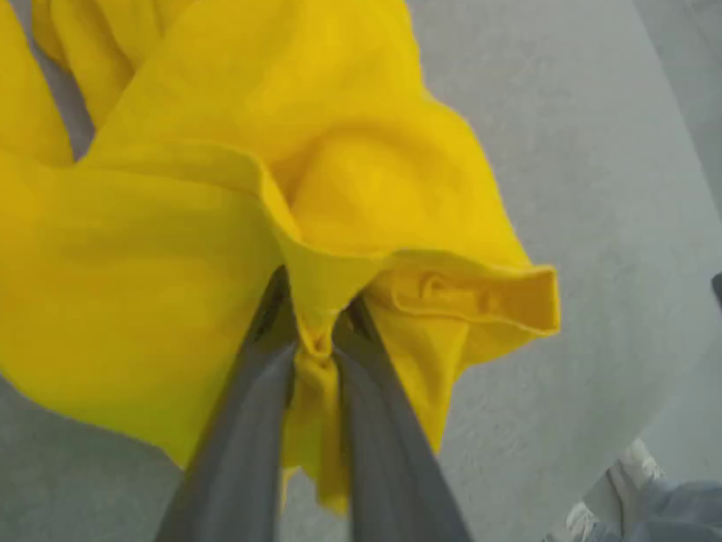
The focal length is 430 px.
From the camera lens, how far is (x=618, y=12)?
47.0cm

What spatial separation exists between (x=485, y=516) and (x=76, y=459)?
0.200 metres

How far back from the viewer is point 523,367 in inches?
10.50

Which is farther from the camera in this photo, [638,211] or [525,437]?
[638,211]

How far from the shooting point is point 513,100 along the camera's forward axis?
0.982 ft

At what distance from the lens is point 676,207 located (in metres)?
0.452

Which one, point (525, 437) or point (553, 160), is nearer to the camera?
point (525, 437)

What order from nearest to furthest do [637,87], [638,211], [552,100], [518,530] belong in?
[518,530]
[552,100]
[638,211]
[637,87]

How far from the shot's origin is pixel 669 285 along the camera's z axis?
0.416m

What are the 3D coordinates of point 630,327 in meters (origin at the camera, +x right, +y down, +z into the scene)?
(0.204, 0.043, 0.356)

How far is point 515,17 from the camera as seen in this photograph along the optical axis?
327 millimetres

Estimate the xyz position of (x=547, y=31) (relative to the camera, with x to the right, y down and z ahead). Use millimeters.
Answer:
(148, -192, 351)

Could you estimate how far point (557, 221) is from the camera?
307 mm

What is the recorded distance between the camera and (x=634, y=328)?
362 mm

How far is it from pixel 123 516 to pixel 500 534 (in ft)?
0.639

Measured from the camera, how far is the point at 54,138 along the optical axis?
135 millimetres

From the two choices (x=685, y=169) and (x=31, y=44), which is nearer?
(x=31, y=44)

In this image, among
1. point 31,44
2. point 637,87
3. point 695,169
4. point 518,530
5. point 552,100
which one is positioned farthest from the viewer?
point 695,169

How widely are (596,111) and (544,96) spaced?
0.254 feet

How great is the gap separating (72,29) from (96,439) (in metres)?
0.148

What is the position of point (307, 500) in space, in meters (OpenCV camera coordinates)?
(-0.021, 0.091, 0.172)

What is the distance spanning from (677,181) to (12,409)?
1.840 ft
